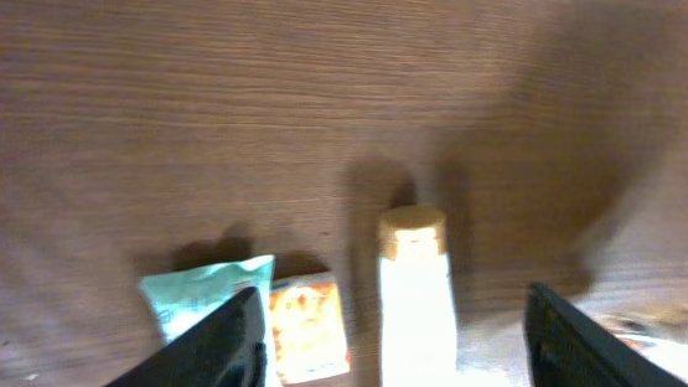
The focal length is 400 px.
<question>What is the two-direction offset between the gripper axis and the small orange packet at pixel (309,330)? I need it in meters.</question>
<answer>0.062 m to the left / 0.158 m down</answer>
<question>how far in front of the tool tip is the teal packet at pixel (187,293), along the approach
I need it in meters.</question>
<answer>0.122 m</answer>
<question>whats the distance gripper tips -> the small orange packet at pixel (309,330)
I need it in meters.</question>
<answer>0.215 m</answer>
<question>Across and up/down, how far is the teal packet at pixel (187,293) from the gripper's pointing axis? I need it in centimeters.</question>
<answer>13.4 cm to the left / 11.5 cm down</answer>
